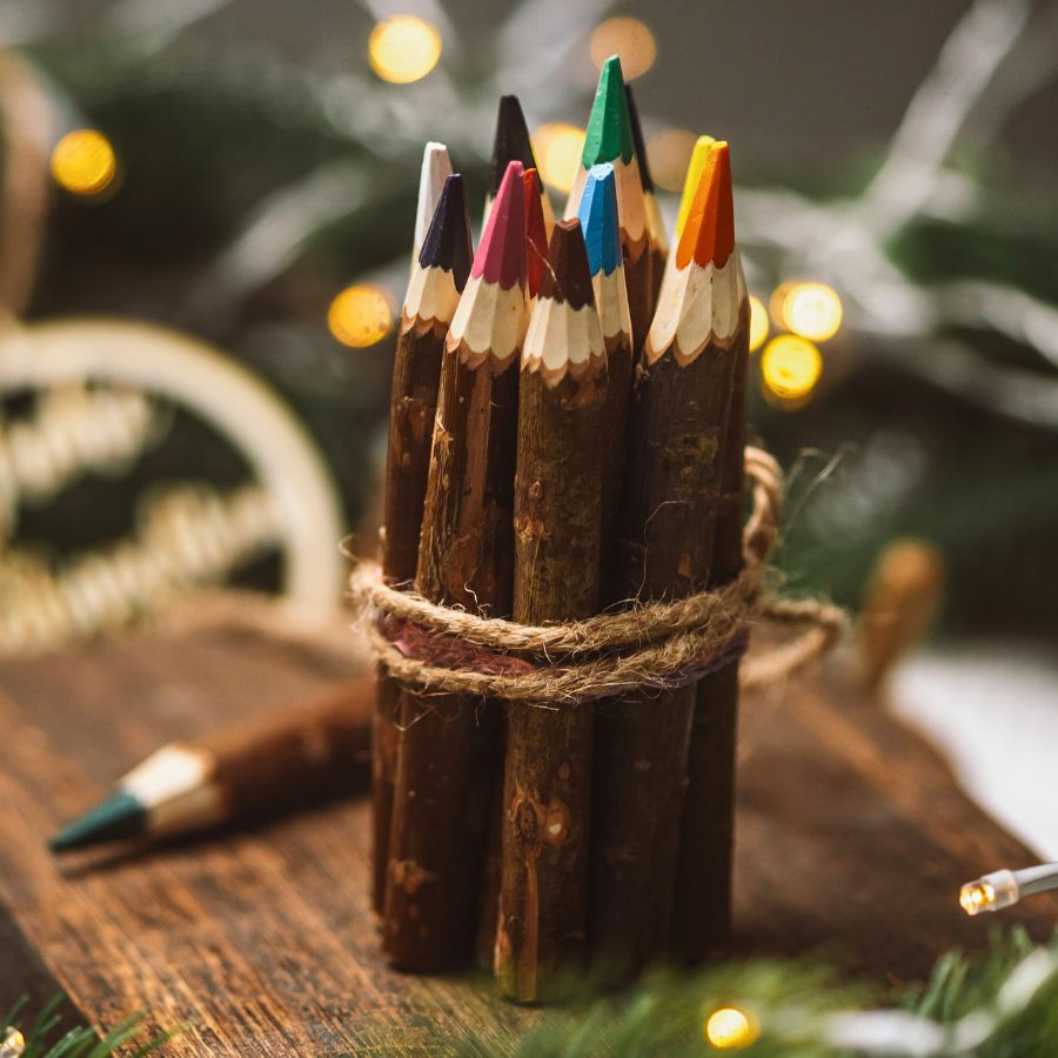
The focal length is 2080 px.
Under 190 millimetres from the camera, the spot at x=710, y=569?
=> No.
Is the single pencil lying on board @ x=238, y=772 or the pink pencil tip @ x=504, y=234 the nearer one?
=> The pink pencil tip.
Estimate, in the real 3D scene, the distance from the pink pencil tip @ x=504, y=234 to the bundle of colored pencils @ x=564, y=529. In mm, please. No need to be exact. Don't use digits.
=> Thirty-three millimetres.
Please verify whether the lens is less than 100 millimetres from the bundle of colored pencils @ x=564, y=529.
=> No.
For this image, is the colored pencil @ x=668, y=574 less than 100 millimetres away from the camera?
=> No.
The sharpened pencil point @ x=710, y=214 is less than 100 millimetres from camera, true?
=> No.
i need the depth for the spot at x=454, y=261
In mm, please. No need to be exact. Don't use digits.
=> Two hundred twenty-nine millimetres.
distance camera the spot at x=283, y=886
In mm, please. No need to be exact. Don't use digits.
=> Two hundred seventy-four millimetres.
